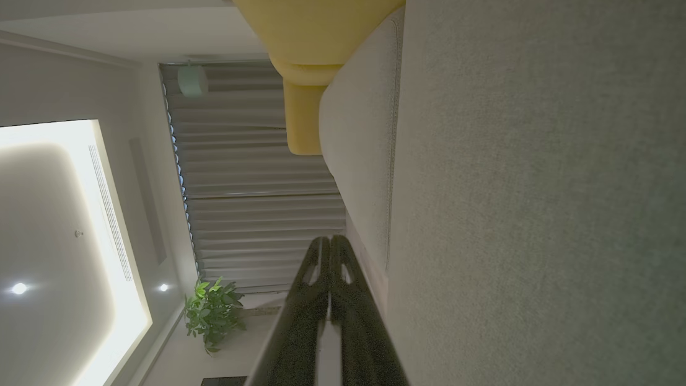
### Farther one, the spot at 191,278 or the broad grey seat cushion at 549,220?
spot at 191,278

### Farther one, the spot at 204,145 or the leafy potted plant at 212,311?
spot at 204,145

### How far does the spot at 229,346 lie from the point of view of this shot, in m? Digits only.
3.165

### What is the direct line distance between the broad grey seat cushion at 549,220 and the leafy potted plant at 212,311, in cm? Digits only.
361.8

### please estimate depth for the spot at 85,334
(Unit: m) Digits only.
2.351

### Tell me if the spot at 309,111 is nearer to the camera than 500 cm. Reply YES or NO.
YES

